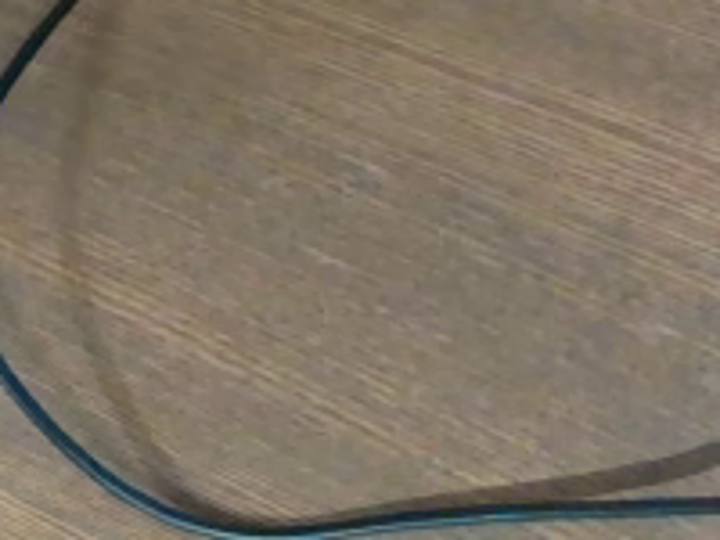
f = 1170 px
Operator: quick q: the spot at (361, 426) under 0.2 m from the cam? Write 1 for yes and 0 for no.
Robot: 0
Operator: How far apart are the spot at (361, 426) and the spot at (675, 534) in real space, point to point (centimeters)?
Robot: 8.2 cm
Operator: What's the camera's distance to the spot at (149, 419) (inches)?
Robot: 12.9 in
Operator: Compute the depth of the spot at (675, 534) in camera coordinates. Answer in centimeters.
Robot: 32.2 cm
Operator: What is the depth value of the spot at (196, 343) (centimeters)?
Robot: 33.3 cm
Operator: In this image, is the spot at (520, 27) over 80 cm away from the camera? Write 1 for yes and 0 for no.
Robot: 0
